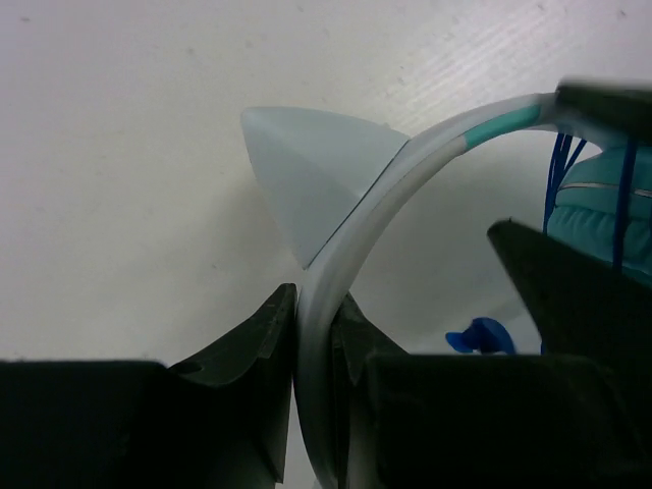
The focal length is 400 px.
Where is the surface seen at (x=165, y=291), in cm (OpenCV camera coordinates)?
(-10.9, 2.8, 26.5)

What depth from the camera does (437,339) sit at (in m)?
0.258

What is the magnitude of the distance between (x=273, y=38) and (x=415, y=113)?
9.0 cm

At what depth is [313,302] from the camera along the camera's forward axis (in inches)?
4.16

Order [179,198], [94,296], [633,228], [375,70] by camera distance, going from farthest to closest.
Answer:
[94,296]
[179,198]
[375,70]
[633,228]

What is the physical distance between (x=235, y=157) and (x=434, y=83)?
12.2cm

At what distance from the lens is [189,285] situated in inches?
10.33

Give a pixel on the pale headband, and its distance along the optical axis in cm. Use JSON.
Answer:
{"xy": [391, 194], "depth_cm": 10.1}

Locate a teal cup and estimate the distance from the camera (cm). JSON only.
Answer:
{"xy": [605, 210], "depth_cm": 11.7}

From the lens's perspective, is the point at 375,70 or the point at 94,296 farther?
the point at 94,296

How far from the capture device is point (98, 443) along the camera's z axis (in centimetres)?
3.1

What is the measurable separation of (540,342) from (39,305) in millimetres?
338

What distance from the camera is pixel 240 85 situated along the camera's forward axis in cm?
22.9

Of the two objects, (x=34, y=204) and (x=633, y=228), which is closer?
(x=633, y=228)

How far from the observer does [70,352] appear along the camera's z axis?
0.282 metres

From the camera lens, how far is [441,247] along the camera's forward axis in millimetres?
243

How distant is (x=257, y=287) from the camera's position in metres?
0.259

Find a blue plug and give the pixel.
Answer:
(479, 335)

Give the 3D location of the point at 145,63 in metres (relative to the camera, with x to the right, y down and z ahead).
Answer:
(-0.107, -0.109, 0.230)

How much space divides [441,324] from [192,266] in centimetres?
16.6
